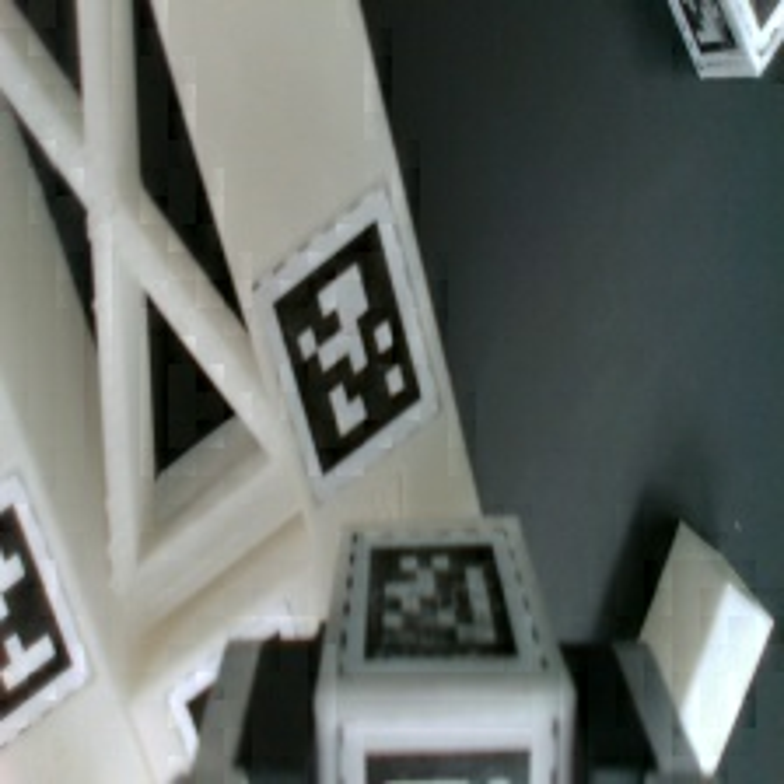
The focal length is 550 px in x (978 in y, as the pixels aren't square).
Carrying the square tag near <348, 337> to the cube near <705, 635> means a horizontal move to the right in the frame.
Toward the square tag near <348, 337>, the cube near <705, 635> must move in the image in this vertical direction: up.
Camera depth of the square tag near <348, 337> relative to the cube near <705, 635>: closer.
